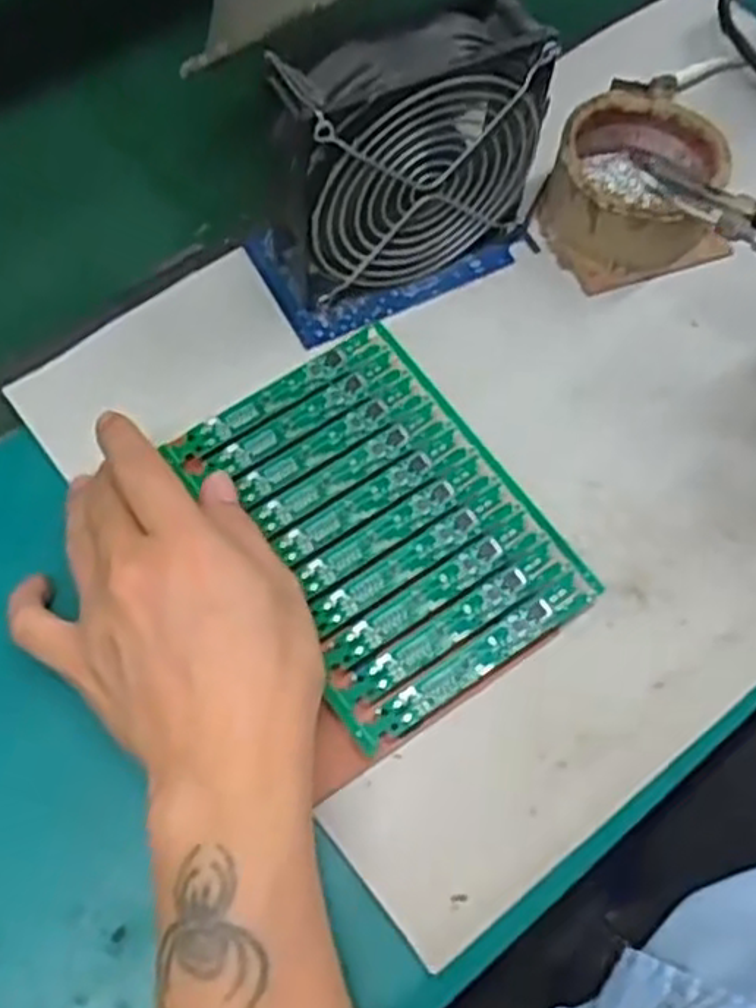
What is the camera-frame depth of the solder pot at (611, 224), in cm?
49.2
